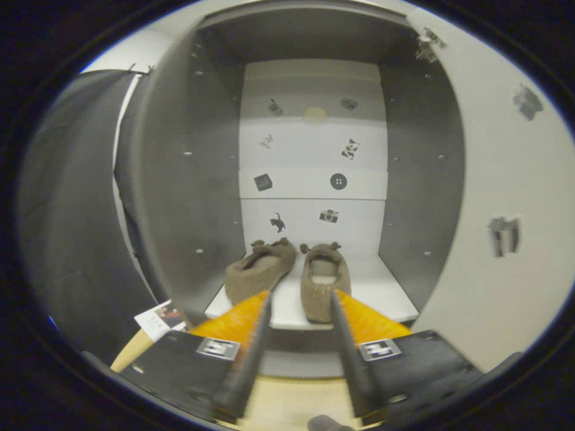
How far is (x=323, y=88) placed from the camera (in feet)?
1.219

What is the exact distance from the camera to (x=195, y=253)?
0.272 metres

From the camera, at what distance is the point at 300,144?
0.415 metres

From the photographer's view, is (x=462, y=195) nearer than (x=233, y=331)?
No

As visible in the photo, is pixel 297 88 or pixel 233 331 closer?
pixel 233 331

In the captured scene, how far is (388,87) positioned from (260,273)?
50.8cm

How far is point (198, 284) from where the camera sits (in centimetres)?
27.0

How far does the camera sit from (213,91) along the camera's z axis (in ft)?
0.891

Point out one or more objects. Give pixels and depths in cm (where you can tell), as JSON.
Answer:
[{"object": "light wooden floor", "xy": [288, 407]}, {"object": "shoe cabinet", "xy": [193, 197], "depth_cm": 27.0}, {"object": "dark cloth wall", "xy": [73, 209]}, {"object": "open white door", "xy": [510, 197]}, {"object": "small printed card", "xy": [160, 317], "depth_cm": 44.2}]

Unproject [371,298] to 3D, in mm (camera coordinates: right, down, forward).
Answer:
(145, 167, 293)

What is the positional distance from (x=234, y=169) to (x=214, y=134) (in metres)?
0.118

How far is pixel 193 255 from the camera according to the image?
267 mm

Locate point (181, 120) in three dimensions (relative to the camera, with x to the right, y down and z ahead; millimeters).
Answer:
(-149, -152, 212)

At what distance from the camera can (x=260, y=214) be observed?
0.469 m

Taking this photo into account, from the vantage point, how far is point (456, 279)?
6.04 inches

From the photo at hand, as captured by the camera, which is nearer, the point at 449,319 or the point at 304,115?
the point at 449,319

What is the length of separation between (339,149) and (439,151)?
241 mm

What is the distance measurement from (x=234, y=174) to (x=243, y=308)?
0.360 meters
